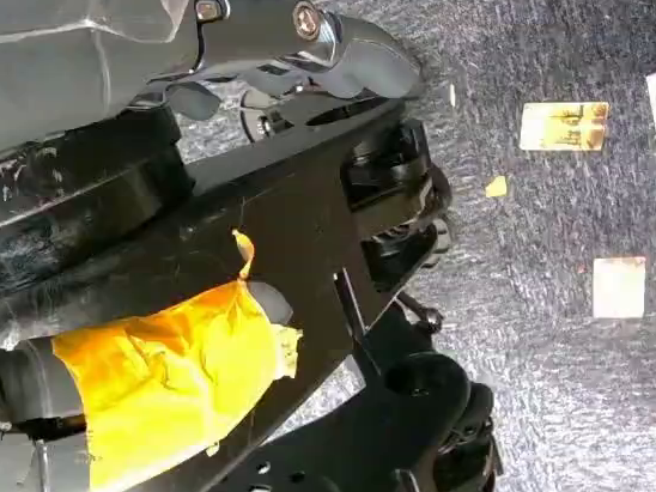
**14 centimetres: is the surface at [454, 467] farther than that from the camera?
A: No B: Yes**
B

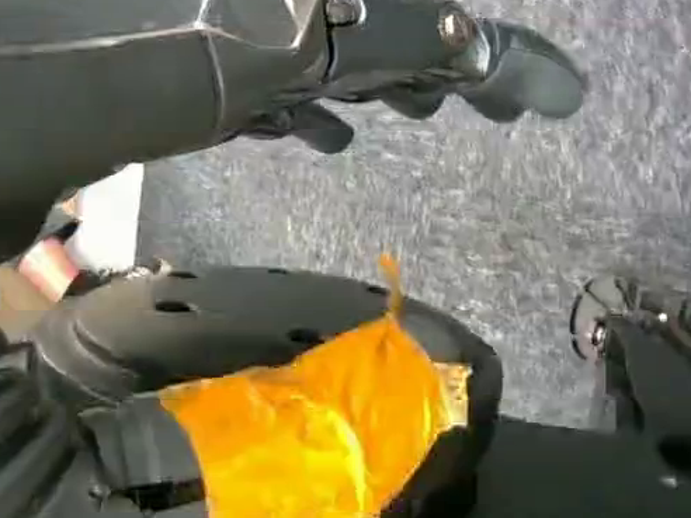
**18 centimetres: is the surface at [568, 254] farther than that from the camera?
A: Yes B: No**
A

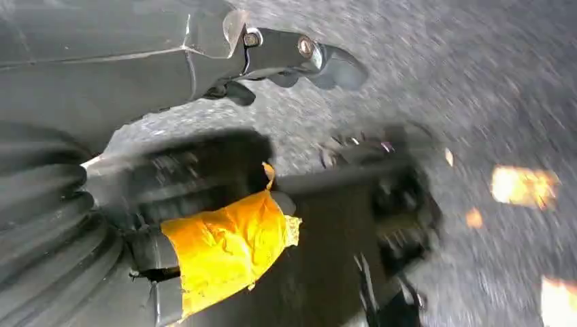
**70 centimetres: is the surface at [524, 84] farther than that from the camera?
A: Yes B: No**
B

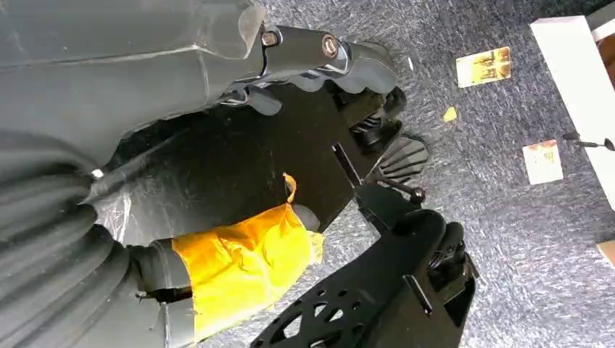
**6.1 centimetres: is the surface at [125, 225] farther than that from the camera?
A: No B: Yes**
B

